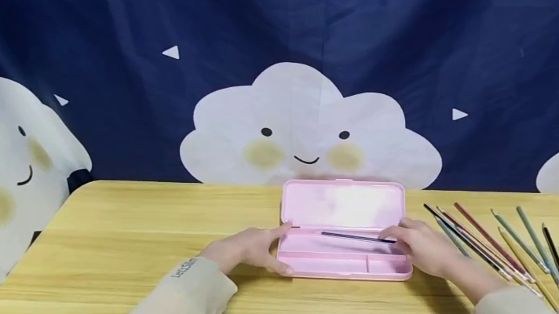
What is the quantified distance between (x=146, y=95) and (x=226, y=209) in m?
0.236

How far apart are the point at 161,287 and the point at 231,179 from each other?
13.55 inches

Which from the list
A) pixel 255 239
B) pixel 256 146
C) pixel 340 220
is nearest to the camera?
pixel 255 239

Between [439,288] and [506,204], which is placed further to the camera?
[506,204]

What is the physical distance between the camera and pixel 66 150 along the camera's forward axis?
0.754 metres

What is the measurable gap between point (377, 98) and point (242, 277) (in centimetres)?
35.9

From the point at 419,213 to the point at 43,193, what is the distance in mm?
631

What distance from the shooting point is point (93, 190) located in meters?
0.701

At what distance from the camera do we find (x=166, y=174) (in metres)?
0.710

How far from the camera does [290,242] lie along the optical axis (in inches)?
22.07

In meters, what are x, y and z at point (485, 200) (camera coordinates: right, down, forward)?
(0.367, 0.085, 0.625)

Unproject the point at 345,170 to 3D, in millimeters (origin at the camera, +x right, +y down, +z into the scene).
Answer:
(117, 26, 645)

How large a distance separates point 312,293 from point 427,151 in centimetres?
32.5

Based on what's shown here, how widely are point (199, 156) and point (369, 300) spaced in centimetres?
39.3

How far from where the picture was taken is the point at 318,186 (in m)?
0.604

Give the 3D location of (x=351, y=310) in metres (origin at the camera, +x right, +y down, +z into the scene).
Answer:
(0.098, 0.231, 0.472)

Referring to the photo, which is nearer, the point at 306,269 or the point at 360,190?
the point at 306,269

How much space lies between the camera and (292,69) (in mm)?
535

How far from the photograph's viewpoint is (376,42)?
49.8 cm

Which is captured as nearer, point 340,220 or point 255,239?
point 255,239

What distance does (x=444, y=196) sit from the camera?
2.086 ft

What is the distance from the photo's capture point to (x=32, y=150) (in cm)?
63.8

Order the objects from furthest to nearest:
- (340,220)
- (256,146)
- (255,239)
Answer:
(256,146)
(340,220)
(255,239)
